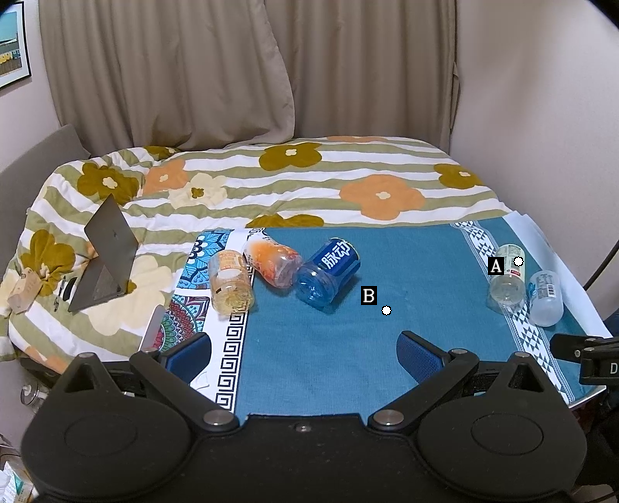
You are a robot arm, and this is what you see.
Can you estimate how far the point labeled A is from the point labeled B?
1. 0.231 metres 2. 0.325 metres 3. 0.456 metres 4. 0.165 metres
1. 0.231 metres
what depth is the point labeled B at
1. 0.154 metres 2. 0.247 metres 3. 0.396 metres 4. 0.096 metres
3. 0.396 metres
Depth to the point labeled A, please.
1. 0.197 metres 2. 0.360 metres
2. 0.360 metres
